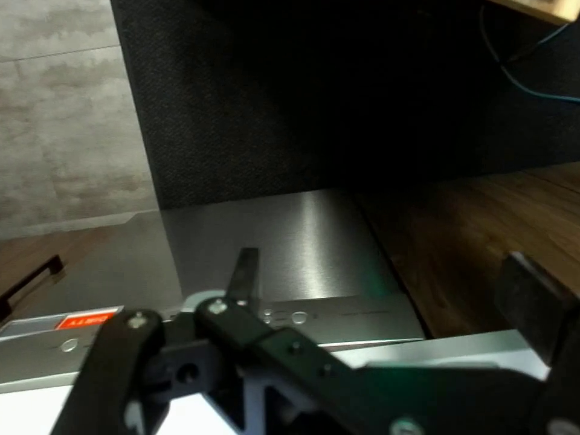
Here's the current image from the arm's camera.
Operator: Range to the mat at pixel [244, 120]?
a) 121.4 cm
b) 527.6 cm
c) 1100.0 cm
d) 253.0 cm
Robot: a
Operator: Is the gap between the camera and the floor at pixel [38, 138] smaller than 200 cm?
a) Yes
b) No
Robot: a
Operator: Say how far the handle at pixel [25, 284] is from the floor at pixel [38, 138].
a) 56.8 cm
b) 100.8 cm
Robot: a
Operator: Estimate the distance from the camera to the handle at pixel [25, 284].
a) 82.2 cm
b) 48.7 cm
c) 28.9 cm
Robot: a
Operator: i need the depth for point [455, 343]
a) 48.8 cm
b) 26.7 cm
Robot: a
